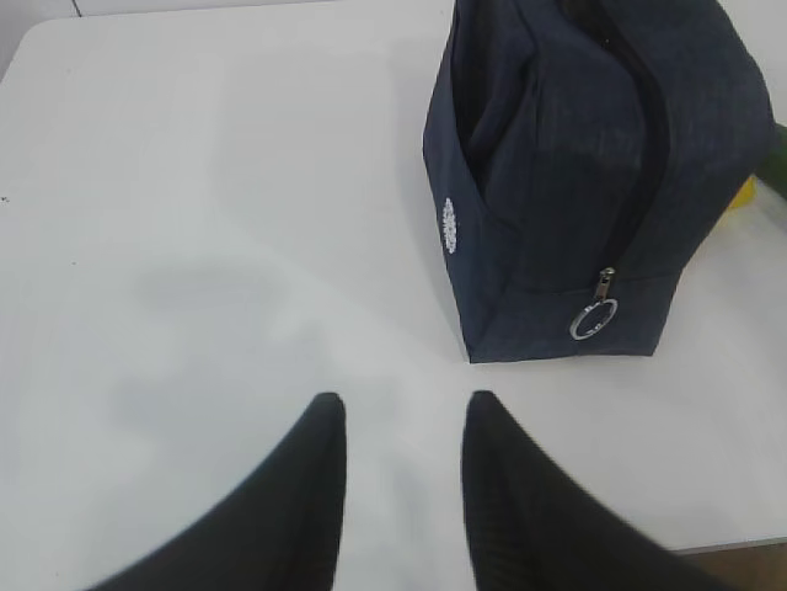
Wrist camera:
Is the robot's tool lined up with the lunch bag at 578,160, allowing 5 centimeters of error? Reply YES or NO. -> NO
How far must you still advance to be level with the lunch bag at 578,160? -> About 0.17 meters.
